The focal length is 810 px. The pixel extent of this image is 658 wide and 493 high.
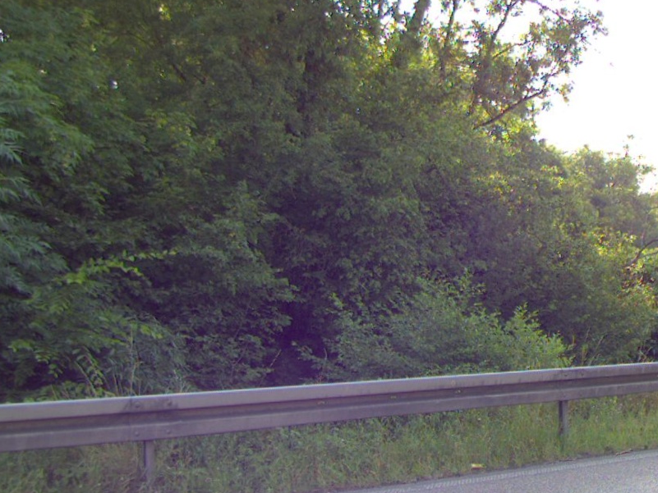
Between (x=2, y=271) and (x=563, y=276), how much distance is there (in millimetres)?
13503

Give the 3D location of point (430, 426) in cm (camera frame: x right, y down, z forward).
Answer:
(101, 170, 779)

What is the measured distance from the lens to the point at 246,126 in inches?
555

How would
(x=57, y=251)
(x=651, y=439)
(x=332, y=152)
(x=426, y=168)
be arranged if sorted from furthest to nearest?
1. (x=426, y=168)
2. (x=332, y=152)
3. (x=57, y=251)
4. (x=651, y=439)

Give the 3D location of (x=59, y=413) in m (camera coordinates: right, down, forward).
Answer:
(-1.80, 1.09, 5.74)

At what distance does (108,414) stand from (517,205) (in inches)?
486

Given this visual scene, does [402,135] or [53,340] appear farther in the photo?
[402,135]

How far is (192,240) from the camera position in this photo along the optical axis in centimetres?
1188

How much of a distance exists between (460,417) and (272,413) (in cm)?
242

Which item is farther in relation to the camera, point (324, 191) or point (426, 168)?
point (426, 168)

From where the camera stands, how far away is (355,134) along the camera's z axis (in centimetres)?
1686

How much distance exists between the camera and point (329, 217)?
1530 centimetres

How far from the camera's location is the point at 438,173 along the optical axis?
719 inches

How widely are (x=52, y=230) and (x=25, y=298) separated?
2.08 metres

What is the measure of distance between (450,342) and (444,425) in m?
4.78

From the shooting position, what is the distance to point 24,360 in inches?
349

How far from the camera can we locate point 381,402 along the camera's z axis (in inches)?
264

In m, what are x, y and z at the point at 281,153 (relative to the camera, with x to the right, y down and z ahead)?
(-0.78, -1.55, 14.53)

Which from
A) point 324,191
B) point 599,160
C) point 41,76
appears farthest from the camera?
point 599,160

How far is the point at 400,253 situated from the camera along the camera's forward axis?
14.6 metres

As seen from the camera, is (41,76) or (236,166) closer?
(41,76)

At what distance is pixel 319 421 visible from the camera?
6.98 meters

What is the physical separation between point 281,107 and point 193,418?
9.88 meters
